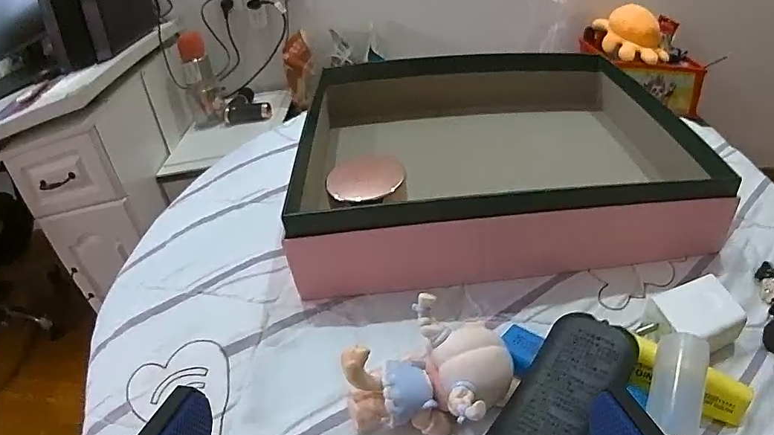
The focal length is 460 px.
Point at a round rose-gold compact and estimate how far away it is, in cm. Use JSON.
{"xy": [366, 179], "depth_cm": 25.7}
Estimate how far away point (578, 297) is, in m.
0.248
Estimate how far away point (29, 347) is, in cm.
116.4
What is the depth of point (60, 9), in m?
0.714
